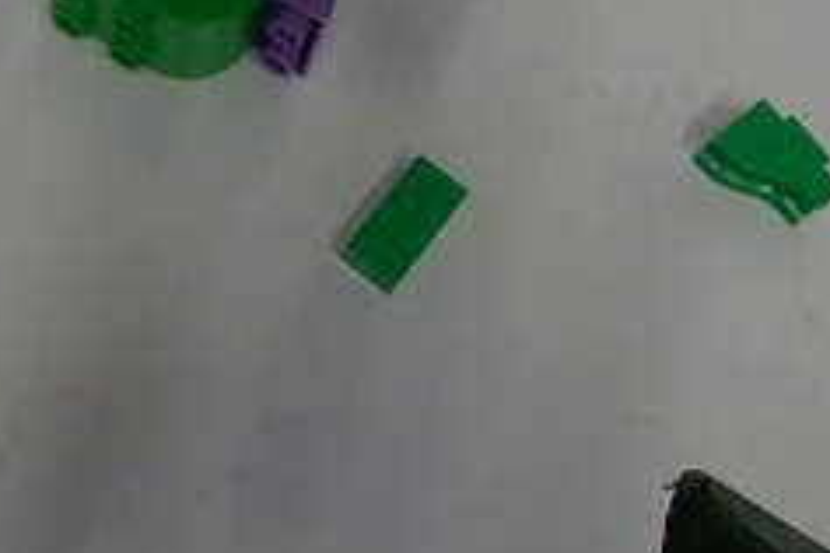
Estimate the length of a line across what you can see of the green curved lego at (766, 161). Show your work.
Real size ≈ 3.0 cm
Endpoints: (732, 128), (814, 209)
Size in pixels = √((814 - 732)² + (209 - 128)²) = 115 px
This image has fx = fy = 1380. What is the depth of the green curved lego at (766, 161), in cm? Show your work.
Depth = focal length × real size / size in pixels = 1380 × 3.0 / 115 = 36.0 cm
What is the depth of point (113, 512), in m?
0.315
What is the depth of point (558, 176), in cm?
35.6
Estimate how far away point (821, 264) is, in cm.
36.4
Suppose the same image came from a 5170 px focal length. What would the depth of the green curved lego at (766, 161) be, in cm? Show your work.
Depth = focal length × real size / size in pixels = 5170 × 3.0 / 115 = 134.9 cm
